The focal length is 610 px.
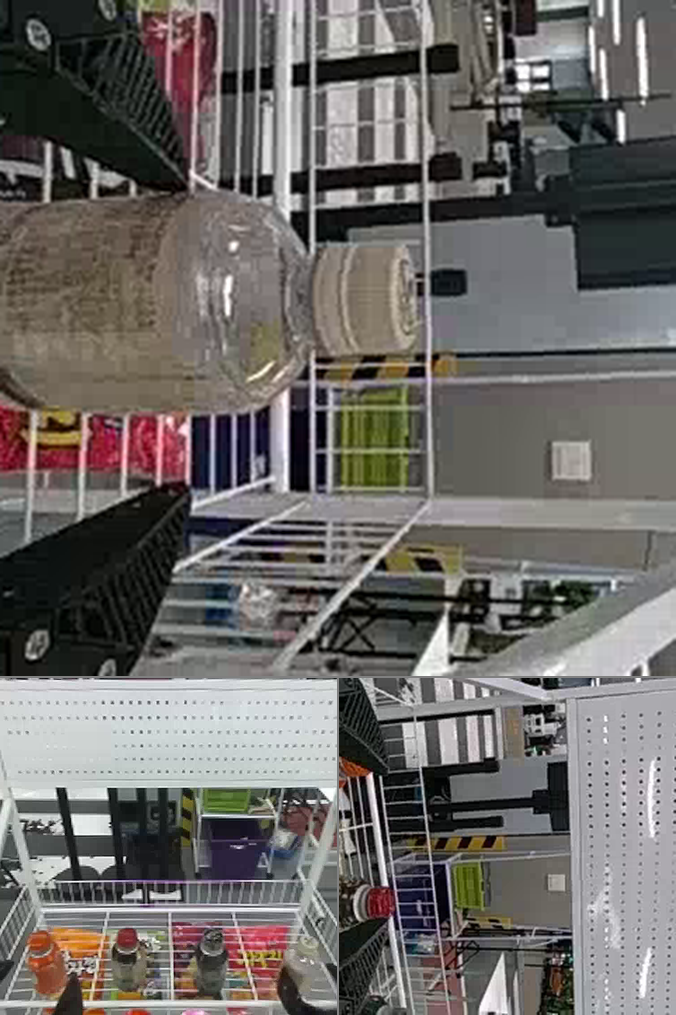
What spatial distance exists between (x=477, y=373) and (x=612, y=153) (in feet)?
3.081

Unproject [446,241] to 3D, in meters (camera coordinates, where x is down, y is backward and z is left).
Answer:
(-0.350, -2.170, -0.394)

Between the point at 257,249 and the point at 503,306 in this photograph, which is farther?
the point at 503,306

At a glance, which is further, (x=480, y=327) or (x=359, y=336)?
(x=480, y=327)

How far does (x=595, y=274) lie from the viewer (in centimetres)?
130.9

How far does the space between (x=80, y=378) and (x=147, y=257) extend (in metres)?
0.040

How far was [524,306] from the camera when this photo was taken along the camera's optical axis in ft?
6.604

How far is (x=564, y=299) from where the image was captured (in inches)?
77.38

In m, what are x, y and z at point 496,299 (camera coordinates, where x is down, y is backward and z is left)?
(-0.131, -2.055, -0.550)

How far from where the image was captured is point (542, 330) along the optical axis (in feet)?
6.499

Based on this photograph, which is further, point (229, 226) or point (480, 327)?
point (480, 327)

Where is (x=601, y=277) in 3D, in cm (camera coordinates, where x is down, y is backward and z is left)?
(-13.6, -130.2, -59.0)

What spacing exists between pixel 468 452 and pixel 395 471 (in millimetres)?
390

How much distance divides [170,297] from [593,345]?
77.65 inches

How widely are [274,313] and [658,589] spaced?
14.6cm

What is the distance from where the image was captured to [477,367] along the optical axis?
2058 millimetres

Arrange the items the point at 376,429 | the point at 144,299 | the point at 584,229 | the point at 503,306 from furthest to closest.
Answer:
the point at 503,306, the point at 376,429, the point at 584,229, the point at 144,299

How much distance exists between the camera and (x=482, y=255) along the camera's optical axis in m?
2.108

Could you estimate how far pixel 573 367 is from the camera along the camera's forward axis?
1.946 metres

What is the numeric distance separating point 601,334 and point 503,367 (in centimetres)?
34.5

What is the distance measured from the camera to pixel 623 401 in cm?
184.2

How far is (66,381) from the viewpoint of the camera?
172mm

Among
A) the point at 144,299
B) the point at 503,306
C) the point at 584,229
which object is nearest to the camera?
the point at 144,299
